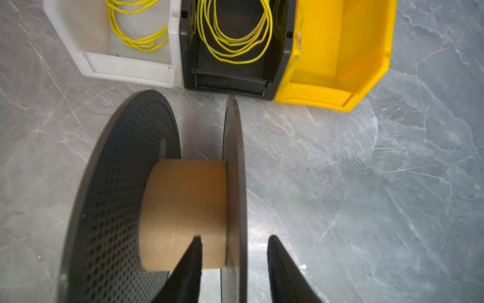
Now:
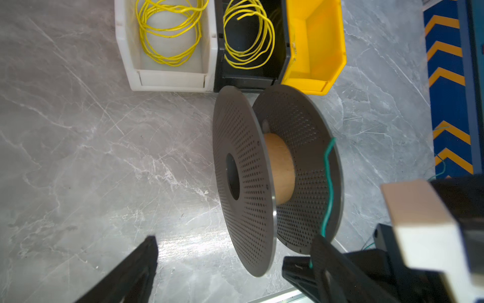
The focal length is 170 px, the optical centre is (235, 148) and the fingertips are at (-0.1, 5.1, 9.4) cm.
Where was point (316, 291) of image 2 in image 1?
out of view
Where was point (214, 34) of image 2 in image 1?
[176, 12]
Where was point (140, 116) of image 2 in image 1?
[101, 106]
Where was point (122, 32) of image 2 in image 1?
[52, 3]
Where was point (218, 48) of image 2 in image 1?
[179, 32]
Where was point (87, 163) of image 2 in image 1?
[40, 149]
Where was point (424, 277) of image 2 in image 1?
out of view
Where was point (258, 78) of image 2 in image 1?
[246, 78]
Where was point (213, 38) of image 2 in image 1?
[173, 17]
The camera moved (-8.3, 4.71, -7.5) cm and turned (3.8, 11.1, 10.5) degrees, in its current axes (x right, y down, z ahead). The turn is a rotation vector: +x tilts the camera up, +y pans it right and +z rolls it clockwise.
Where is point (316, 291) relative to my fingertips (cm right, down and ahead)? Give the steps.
Match in image 1: out of view, so can't triangulate
Estimated depth ≈ 14.4 cm
Right of the camera ≈ 6.9 cm
Down from the camera ≈ 11.3 cm
Offset = (right, down, depth) − fingertips = (6.9, 11.3, 14.4) − (-0.1, 5.1, 9.4) = (7.0, 6.2, 5.0) cm
Between the fingers? no
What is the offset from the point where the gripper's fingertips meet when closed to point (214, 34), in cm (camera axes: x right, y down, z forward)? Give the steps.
Match in image 1: (176, 12)
Lens distortion: small
Corrected for the turn = (176, 12) rotated by (-3.8, -11.1, -10.5) degrees = (115, 33)
Disparity in x = 115 − 214 = -99 px
Pixels from centre = 115 − 235 = -120 px
Depth = (focal length × move right − pixels from centre × move ahead) ÷ disparity = (170 × (-8.3) − (-120) × (-7.5)) ÷ (-99) = (-1411 − 900) ÷ (-99) = -2311 ÷ (-99) = 23.3 cm
Right of the camera ≈ -2.9 cm
Down from the camera ≈ -14.6 cm
Offset = (right, down, depth) − fingertips = (-2.9, -14.6, 23.3) − (-0.1, 5.1, 9.4) = (-2.8, -19.7, 13.9) cm
Between the fingers? no
